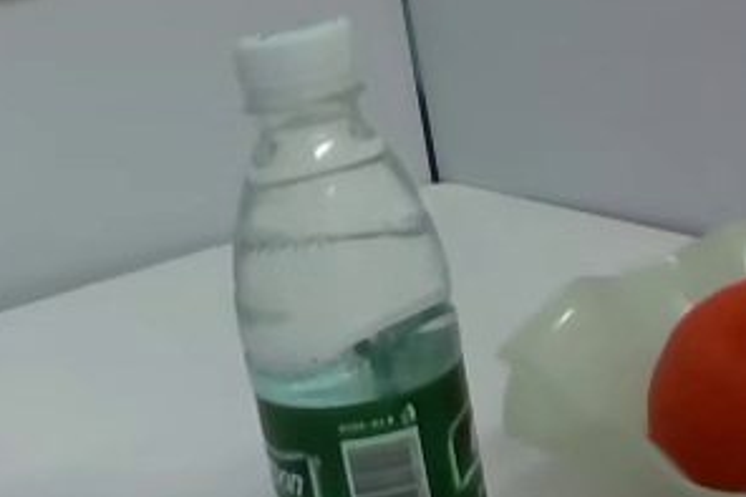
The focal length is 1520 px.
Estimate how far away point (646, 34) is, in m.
0.745
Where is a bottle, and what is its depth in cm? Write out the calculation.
Pixel: (344, 281)
Edges: (250, 369), (456, 329)
Size in the image = sqrt((456 - 250)^2 + (369 - 329)^2) = 210 px
Physical size ≈ 5.6 cm
Distance from the camera = focal length * physical size / size in the image = 1520 * 5.6 / 210 = 40.5 cm
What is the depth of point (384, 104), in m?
0.949
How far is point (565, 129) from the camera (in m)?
0.830
